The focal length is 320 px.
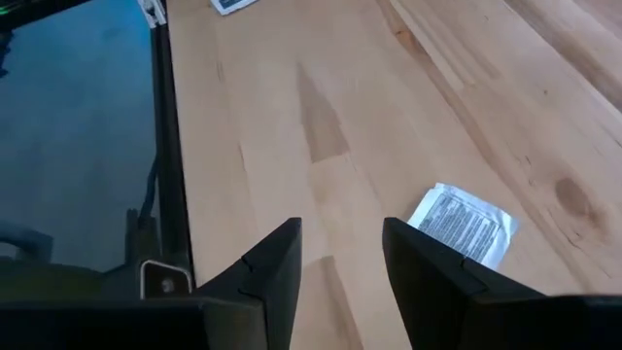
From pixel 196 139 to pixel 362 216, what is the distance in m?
0.156

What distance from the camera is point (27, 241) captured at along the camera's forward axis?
0.251 meters

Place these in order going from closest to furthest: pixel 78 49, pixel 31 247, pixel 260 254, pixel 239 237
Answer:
pixel 260 254 → pixel 239 237 → pixel 31 247 → pixel 78 49

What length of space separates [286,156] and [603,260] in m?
0.207

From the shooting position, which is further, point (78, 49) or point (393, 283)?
point (78, 49)

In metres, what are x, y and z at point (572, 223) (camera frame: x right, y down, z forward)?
(0.154, 0.028, 0.188)

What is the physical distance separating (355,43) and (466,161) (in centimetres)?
14.9

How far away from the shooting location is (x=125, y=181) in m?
0.261

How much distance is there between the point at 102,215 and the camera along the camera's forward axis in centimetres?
25.0

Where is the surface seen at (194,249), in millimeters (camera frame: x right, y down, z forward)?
(-86, 52, 223)

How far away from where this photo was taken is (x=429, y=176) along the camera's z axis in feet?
0.713

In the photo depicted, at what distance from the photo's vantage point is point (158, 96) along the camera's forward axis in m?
0.301

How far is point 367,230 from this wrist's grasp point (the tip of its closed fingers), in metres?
0.103

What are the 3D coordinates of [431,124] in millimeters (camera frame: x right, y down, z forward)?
(87, -38, 235)

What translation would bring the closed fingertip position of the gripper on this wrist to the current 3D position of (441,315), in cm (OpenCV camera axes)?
(1.6, 1.1, -4.3)

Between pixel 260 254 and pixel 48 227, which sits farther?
pixel 48 227

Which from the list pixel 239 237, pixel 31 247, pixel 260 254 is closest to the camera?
pixel 260 254

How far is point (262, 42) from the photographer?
311 millimetres

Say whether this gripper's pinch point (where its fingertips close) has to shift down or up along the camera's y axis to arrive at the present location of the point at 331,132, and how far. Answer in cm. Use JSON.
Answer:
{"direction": "up", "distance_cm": 5.2}

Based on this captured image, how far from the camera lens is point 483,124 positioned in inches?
8.98

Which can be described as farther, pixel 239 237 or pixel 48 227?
pixel 48 227

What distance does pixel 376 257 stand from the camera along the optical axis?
0.653 feet

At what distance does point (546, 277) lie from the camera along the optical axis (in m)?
0.177

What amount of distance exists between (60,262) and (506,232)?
1.034 feet

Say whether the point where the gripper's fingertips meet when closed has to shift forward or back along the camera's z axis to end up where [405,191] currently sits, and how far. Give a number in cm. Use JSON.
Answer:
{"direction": "forward", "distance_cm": 10.6}

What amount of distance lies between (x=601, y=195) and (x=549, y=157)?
3.5 cm

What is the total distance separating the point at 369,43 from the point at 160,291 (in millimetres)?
254
